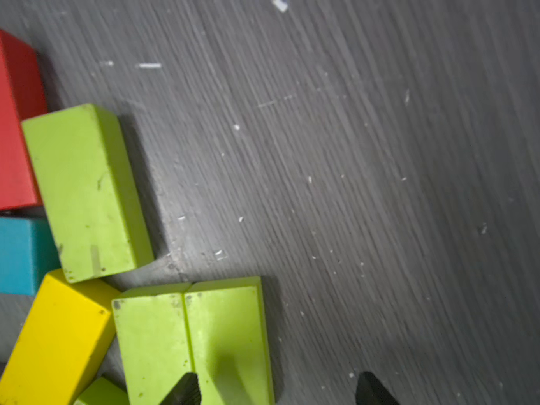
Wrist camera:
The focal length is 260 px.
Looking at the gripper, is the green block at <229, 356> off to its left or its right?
Left.

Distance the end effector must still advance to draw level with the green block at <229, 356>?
Around 0.011 metres.

